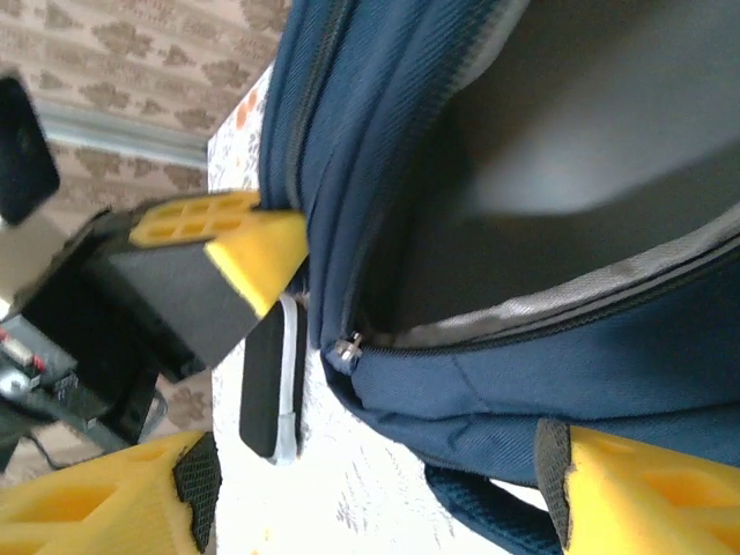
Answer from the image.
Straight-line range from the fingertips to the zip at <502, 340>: 5.2 cm.
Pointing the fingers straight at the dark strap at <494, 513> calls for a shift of 5.3 cm to the right and 10.8 cm down.
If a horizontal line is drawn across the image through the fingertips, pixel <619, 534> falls below it.
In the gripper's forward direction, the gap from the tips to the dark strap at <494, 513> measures 6.6 cm.
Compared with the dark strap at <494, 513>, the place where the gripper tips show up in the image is higher.
